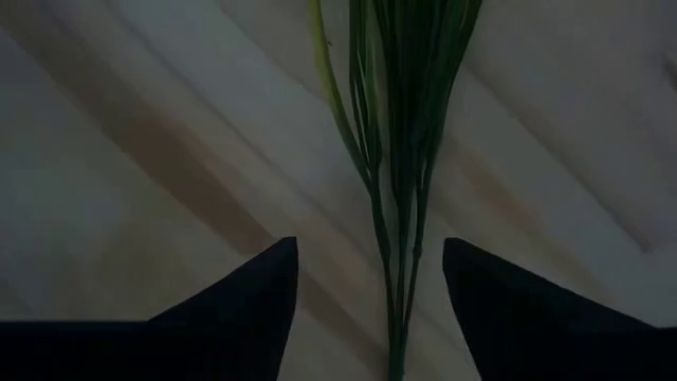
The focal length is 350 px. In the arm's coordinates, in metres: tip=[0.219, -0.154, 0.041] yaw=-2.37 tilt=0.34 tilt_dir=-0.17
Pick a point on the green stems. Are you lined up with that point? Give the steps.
Green stems: at (397, 159)
Going straight down, the gripper lands at: (386, 223)
Gap right in the picture ≈ 0.004 m
Gap up in the picture ≈ 0.030 m
Picture right, in the arm's axes = (cos(yaw), sin(yaw)) = (cos(-2.37), sin(-2.37)) = (-0.717, -0.697)
Picture up, in the arm's axes = (-sin(yaw), cos(yaw)) = (0.697, -0.717)
Move = gap right × picture right + gap up × picture up = 0.004 × (-0.717, -0.697) + 0.030 × (0.697, -0.717) = (0.018, -0.024) m
New position = tip + move = (0.219, -0.154) + (0.018, -0.024) = (0.237, -0.178) m
Length of the move = √(0.018² + (-0.024)²) = 0.030 m
Lined up (within 0.02 m)? 0.030 ≥ 0.02, so no
